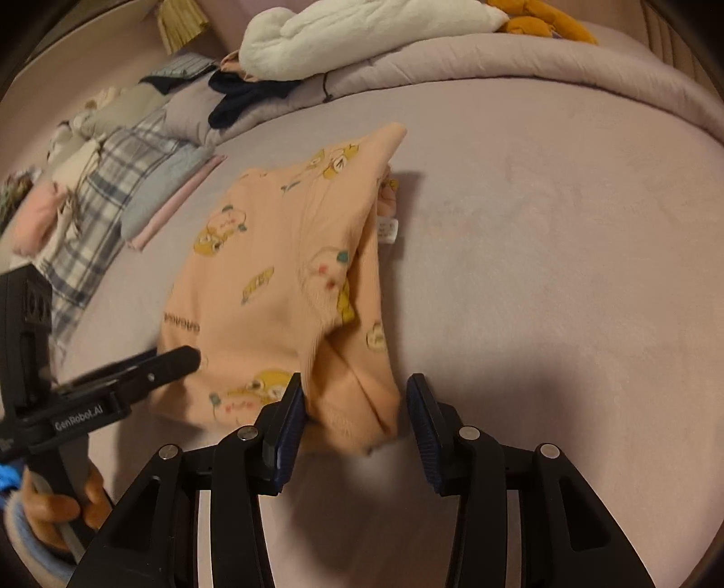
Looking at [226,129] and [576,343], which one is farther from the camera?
[226,129]

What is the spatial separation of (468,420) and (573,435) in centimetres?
4.7

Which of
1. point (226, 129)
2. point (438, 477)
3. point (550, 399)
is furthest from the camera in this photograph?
point (226, 129)

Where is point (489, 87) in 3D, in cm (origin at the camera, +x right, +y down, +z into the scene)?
(18.5, -32.5, 27.3)

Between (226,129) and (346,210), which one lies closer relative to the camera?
(346,210)

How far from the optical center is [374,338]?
111mm

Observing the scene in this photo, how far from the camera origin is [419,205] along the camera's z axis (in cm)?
18.0

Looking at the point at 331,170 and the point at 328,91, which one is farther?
the point at 328,91

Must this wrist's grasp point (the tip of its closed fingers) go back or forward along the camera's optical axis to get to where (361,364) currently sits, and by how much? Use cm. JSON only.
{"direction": "back", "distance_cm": 1.9}

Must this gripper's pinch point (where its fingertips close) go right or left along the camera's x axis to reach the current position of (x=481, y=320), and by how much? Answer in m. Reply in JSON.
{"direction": "right", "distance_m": 0.055}

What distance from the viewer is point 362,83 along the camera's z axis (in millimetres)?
396

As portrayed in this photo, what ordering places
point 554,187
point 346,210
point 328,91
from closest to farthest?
point 346,210, point 554,187, point 328,91

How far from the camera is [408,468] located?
10.1 centimetres

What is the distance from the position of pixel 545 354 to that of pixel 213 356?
6.97 inches

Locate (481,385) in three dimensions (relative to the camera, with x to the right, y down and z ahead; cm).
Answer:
(5.1, 3.0, 10.8)

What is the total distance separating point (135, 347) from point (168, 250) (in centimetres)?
16.4

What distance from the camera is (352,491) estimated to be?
0.336 feet

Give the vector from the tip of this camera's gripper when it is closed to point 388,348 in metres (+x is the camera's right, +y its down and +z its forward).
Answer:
(0.012, -0.020, 0.004)

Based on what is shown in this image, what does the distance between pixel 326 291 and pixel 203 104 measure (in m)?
0.89

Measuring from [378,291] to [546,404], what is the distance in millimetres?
87

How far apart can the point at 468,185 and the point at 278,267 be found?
0.14 metres

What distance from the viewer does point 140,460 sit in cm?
15.2

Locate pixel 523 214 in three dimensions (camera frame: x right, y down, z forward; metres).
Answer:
(0.101, -0.062, 0.146)

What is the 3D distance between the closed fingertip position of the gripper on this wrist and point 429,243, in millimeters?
92

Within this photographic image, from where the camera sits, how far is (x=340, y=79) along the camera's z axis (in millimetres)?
404

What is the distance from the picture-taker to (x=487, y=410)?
0.334 ft

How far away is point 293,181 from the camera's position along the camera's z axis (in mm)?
195
